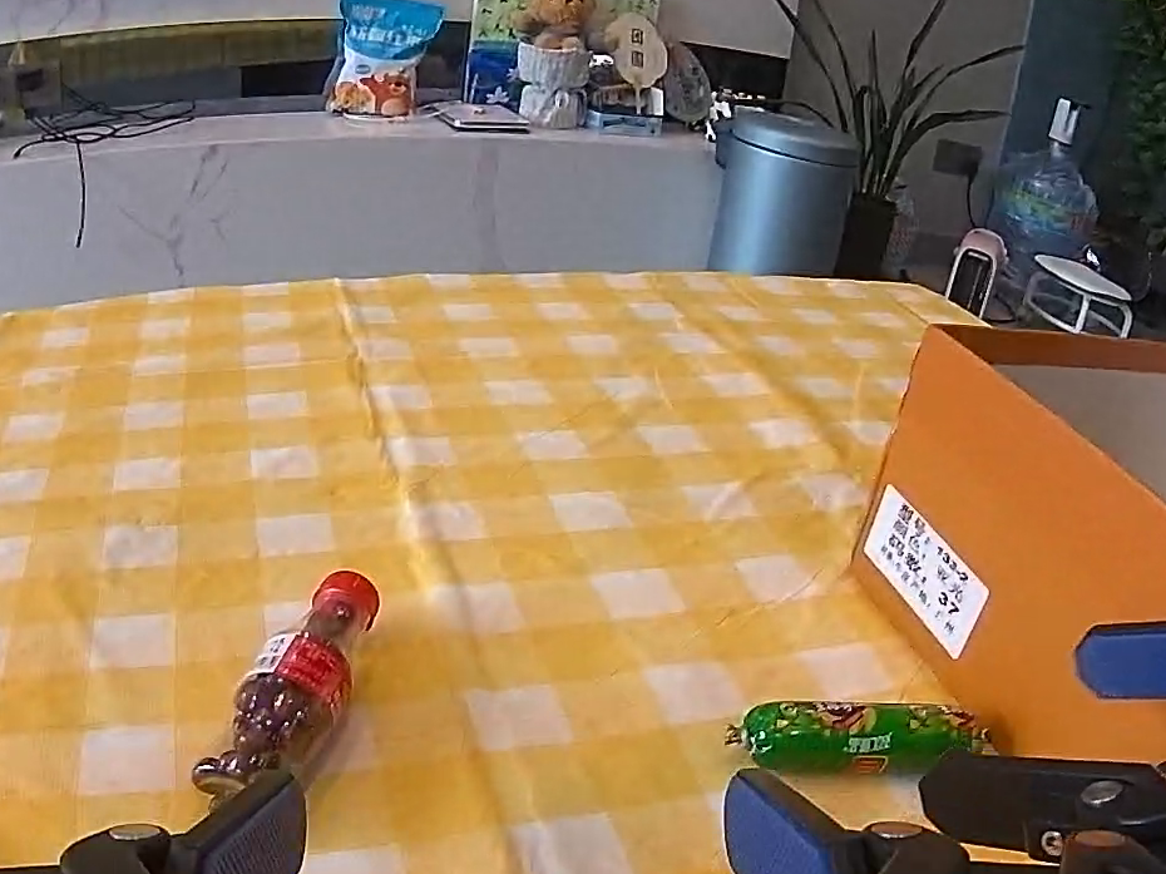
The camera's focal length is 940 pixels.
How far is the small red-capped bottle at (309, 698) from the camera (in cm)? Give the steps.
Physical span ≈ 2.9 cm
Opposite edges: (253, 666), (340, 716)
Span in the image = √((340 − 253)² + (716 − 666)²) = 100 px
Depth = focal length × physical span ÷ span in the image = 940 × 2.9 ÷ 100 = 27.3 cm
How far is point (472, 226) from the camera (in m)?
1.571
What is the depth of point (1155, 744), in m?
0.224
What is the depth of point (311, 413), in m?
0.441
